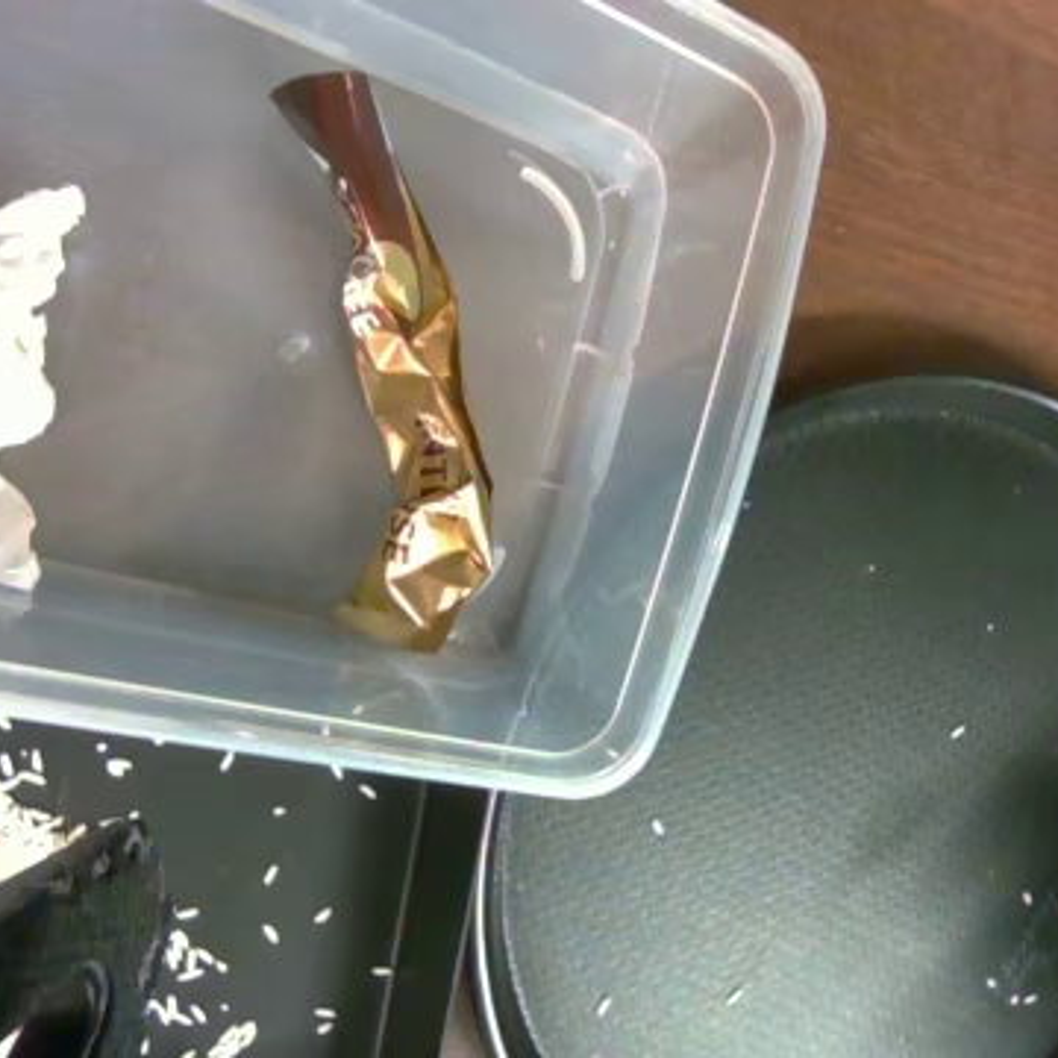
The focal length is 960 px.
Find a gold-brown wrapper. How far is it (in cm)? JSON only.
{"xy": [430, 571], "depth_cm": 27.7}
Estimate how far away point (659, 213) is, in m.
0.307
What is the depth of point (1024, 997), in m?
0.429
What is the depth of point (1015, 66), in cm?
38.1
